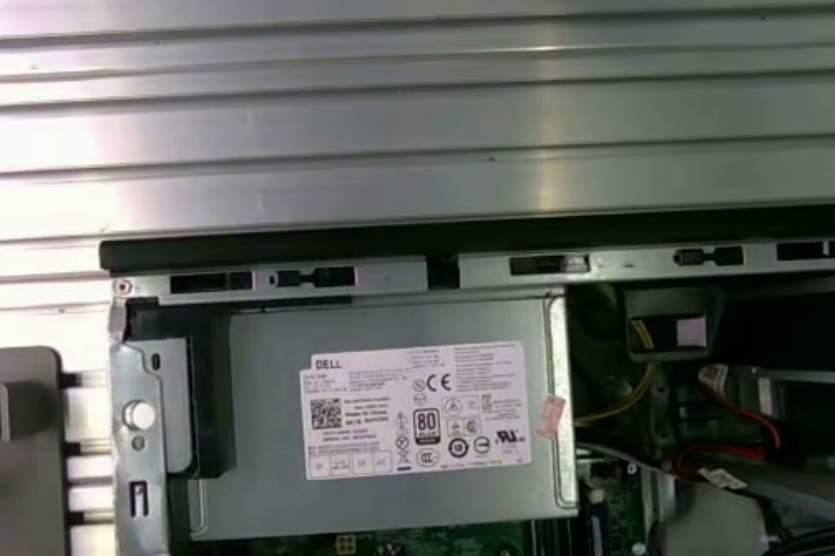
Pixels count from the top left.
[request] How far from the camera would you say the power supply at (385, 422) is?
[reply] 22.4 centimetres
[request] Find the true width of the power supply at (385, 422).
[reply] 10.9 centimetres
